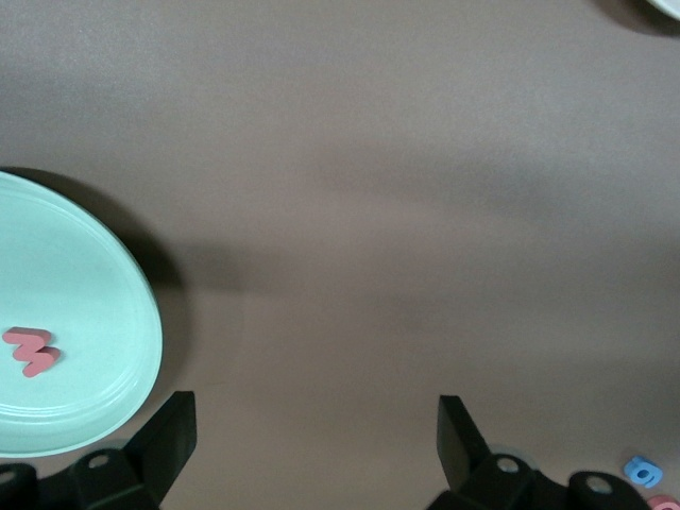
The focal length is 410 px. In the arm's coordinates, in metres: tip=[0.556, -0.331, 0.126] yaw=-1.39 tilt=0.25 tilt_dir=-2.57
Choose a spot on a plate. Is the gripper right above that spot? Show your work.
Plate: pixel (71, 282)
Spot straight below the gripper: (310, 289)
Gap right in the picture ≈ -0.156 m
Gap up in the picture ≈ 0.015 m
Picture right, in the arm's axes = (cos(yaw), sin(yaw)) = (cos(-1.39), sin(-1.39)) = (0.180, -0.984)
Picture up, in the arm's axes = (-sin(yaw), cos(yaw)) = (0.984, 0.180)
Move = gap right * picture right + gap up * picture up = -0.156 * (0.180, -0.984) + 0.015 * (0.984, 0.180) = (-0.013, 0.156) m
Goal = tip + move = (0.556, -0.331) + (-0.013, 0.156) = (0.543, -0.175) m
Distance to move = sqrt((-0.013)^2 + 0.156^2) = 0.157 m
Lined up (within 0.02 m)? 0.157 >= 0.02, so no
